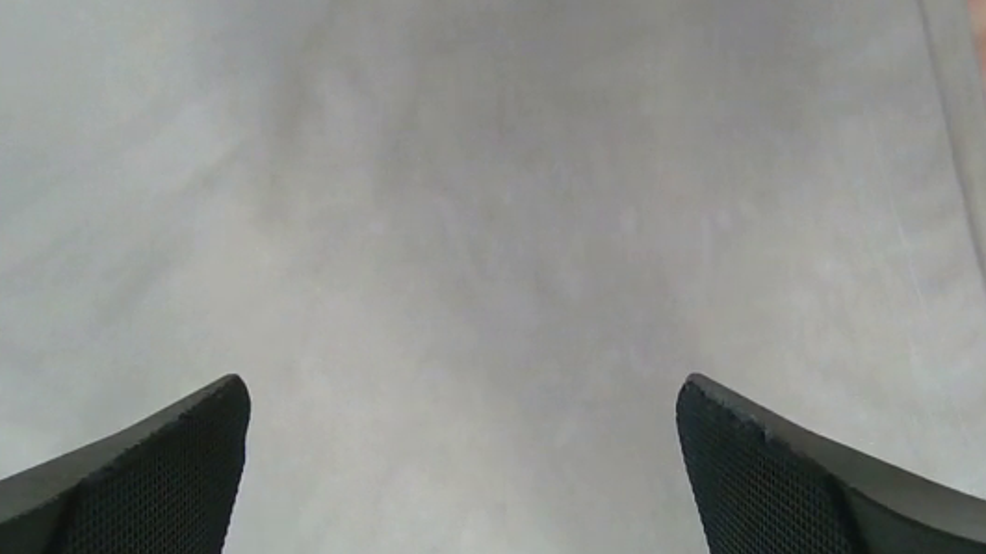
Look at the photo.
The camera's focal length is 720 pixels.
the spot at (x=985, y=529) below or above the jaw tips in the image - below
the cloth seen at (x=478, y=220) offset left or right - right 0.4 cm
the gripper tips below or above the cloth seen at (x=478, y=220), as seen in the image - below
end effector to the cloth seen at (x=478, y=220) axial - 6.6 cm
